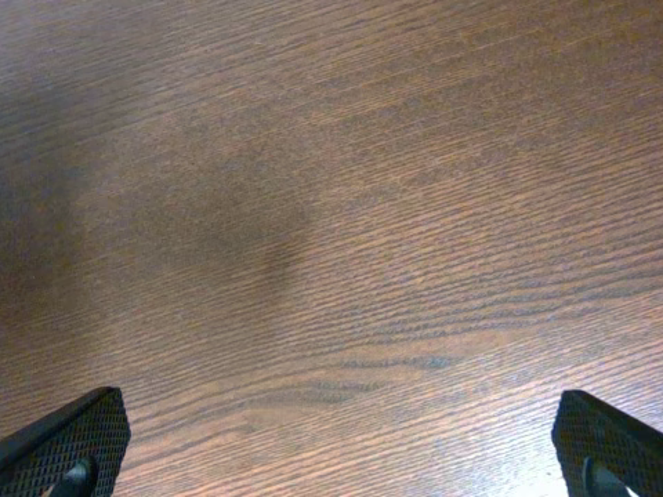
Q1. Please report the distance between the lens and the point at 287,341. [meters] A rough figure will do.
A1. It's 0.22 meters away.

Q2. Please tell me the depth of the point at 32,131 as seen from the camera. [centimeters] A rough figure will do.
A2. Its depth is about 24 centimeters.

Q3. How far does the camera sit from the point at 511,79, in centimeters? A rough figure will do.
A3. It's about 24 centimeters away.

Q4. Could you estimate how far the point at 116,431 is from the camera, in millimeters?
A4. 92 millimeters from the camera.

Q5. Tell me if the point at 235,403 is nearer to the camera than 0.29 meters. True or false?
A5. true

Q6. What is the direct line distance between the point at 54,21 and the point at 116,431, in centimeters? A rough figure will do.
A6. ~26 centimeters

